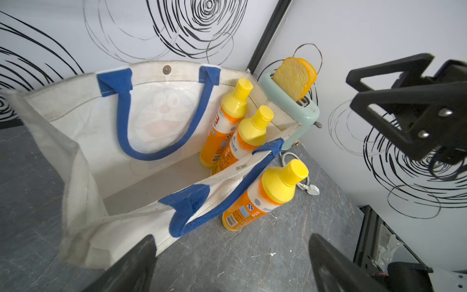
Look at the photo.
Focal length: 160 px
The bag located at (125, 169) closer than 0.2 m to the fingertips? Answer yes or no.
no
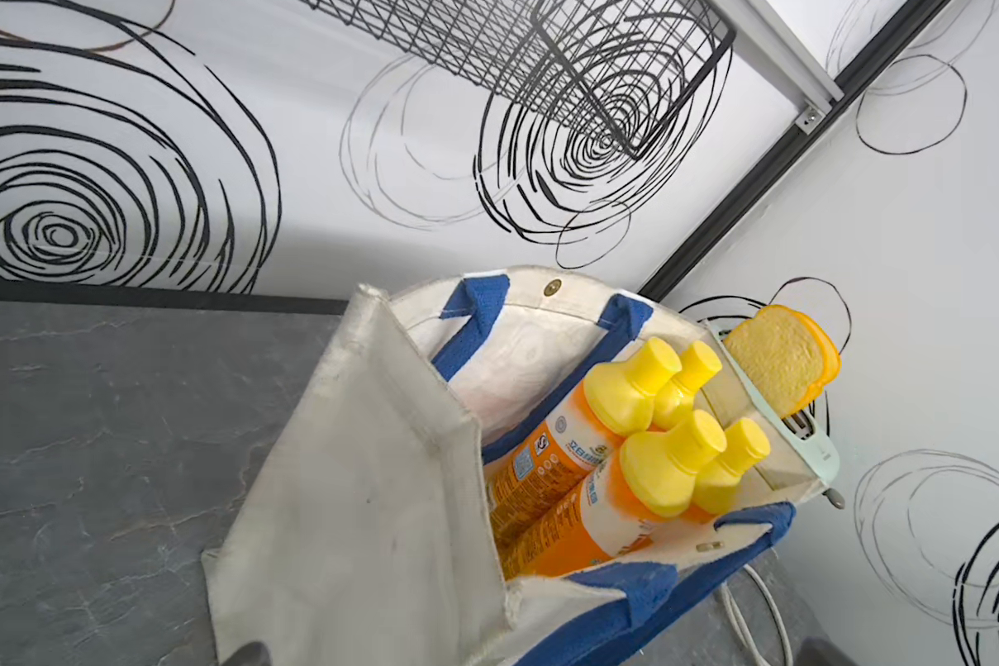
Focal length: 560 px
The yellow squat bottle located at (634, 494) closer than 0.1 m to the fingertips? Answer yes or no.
no
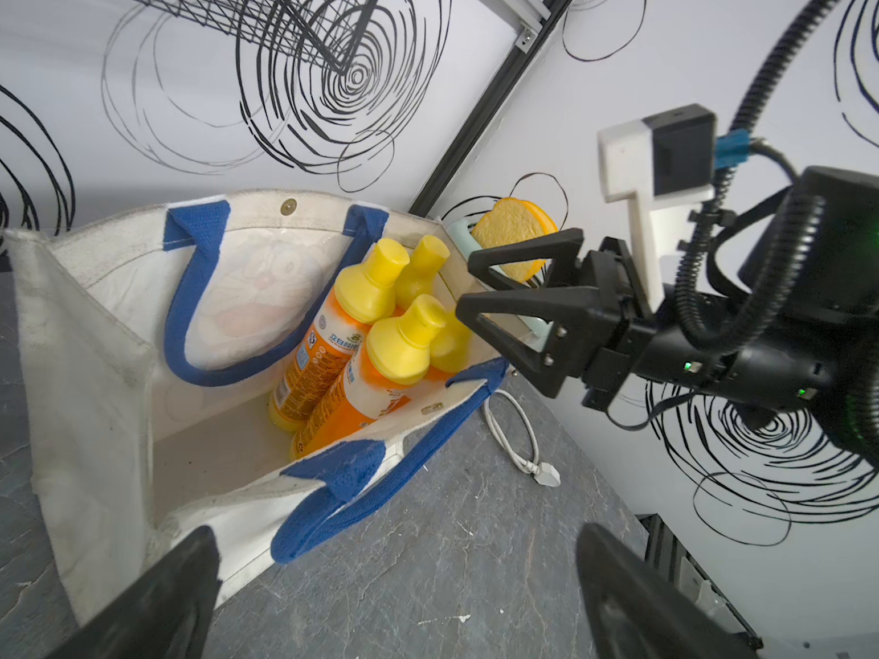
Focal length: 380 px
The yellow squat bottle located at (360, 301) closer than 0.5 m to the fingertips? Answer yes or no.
yes
